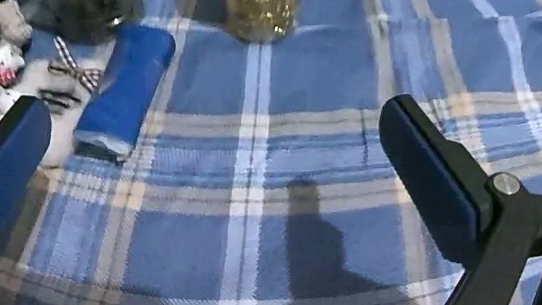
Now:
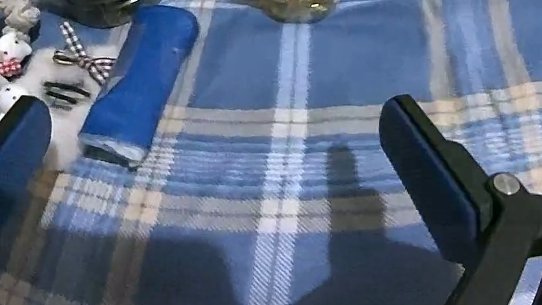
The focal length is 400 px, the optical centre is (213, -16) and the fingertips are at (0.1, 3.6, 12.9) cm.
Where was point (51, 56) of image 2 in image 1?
[45, 66]
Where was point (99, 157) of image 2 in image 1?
[89, 154]
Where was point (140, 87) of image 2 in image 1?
[126, 94]
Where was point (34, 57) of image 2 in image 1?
[28, 68]
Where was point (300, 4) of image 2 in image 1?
[264, 27]
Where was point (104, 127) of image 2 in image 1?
[97, 125]
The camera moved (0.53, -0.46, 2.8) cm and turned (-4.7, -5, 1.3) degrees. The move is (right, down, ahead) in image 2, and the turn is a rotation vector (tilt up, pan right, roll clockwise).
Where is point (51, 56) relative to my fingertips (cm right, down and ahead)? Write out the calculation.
Same point in image 1: (45, 66)
Lens distortion: too large to triangulate
Estimated depth ≈ 16.6 cm
Right of the camera ≈ -7.2 cm
Down from the camera ≈ 3.2 cm
Offset = (right, down, depth) - fingertips = (-7.2, 3.2, 16.6) - (0.1, 3.6, 12.9) = (-7.3, -0.4, 3.7) cm
Between the fingers? no
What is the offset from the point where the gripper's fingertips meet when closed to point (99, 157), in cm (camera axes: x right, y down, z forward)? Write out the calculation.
Same point in image 1: (89, 154)
Lens distortion: large, but it mostly cancels out here
With the camera's turn undone = (89, 154) rotated by (4.7, 5, -1.3) degrees = (133, 115)
Shift in y = 115 - 157 = -42 px
Pixels from centre = 115 - (-16) = 131 px
Depth = (focal length × move down - pixels from centre × move ahead) / shift = (400 × (-0.46) - 131 × 2.8) / (-42) = (-184 - 366.8) / (-42) = -550.8 / (-42) = 13.1 cm
Right of the camera ≈ -4.1 cm
Down from the camera ≈ 6.2 cm
Offset = (right, down, depth) - fingertips = (-4.1, 6.2, 13.1) - (0.1, 3.6, 12.9) = (-4.2, 2.6, 0.2) cm
Between the fingers? no
